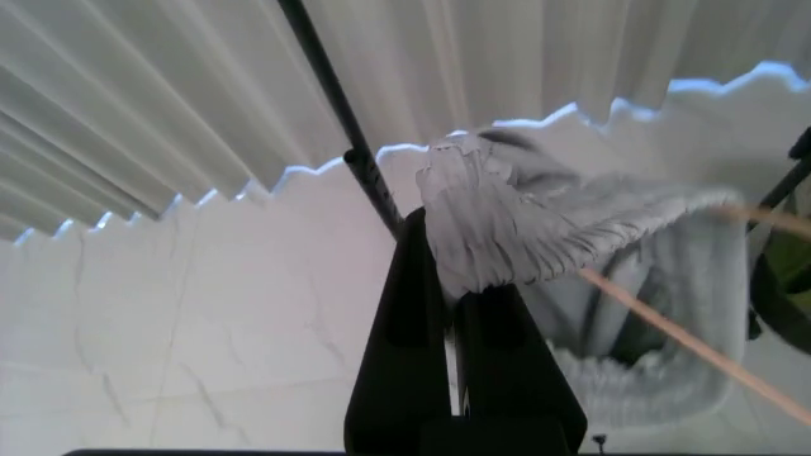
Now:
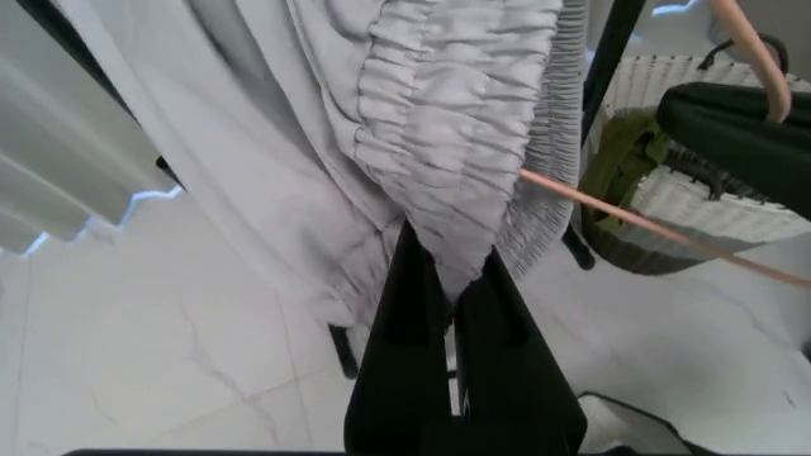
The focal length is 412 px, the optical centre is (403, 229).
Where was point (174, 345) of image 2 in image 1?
[299, 310]
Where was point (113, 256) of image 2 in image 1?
[262, 219]
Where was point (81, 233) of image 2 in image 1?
[241, 194]
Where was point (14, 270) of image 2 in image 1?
[187, 215]
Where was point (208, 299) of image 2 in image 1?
[334, 276]
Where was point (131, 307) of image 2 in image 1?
[269, 267]
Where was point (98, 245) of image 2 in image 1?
[253, 206]
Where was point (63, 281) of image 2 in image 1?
[221, 232]
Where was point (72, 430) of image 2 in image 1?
[209, 361]
